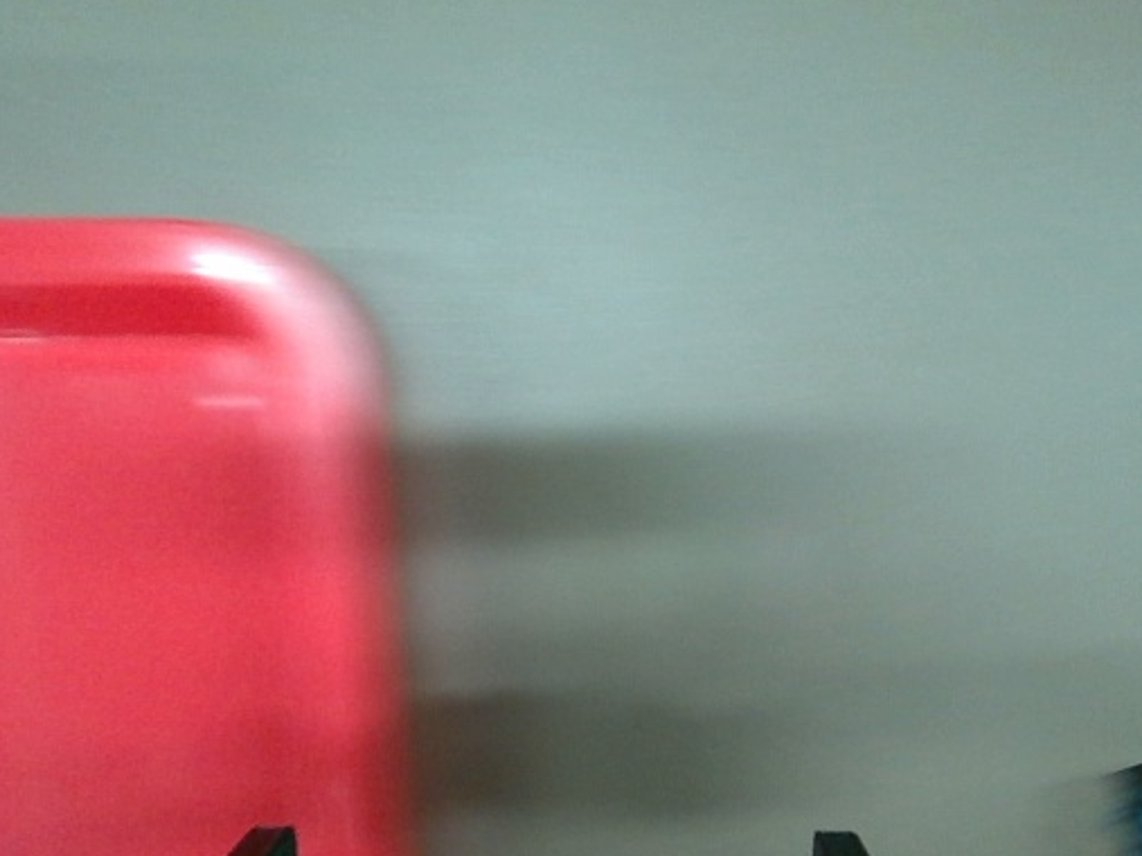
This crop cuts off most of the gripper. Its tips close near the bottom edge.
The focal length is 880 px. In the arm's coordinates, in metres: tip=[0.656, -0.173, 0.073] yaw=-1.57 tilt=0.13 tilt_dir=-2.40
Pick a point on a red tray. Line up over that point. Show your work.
Red tray: pixel (143, 665)
Spot straight below the gripper: (549, 685)
Offset right in the picture ~ -0.109 m
Offset up in the picture ~ 0.011 m
Picture right, in the arm's axes = (cos(yaw), sin(yaw)) = (cos(-1.57), sin(-1.57)) = (0.001, -1.000)
Picture up, in the arm's axes = (-sin(yaw), cos(yaw)) = (1.000, 0.001)
Move = offset right * picture right + offset up * picture up = -0.109 * (0.001, -1.000) + 0.011 * (1.000, 0.001) = (0.011, 0.109) m
New position = tip + move = (0.656, -0.173) + (0.011, 0.109) = (0.667, -0.064) m
Length of the move = sqrt(0.011**2 + 0.109**2) = 0.110 m
Lined up before the move (within 0.02 m)? 0.110 >= 0.02, so no
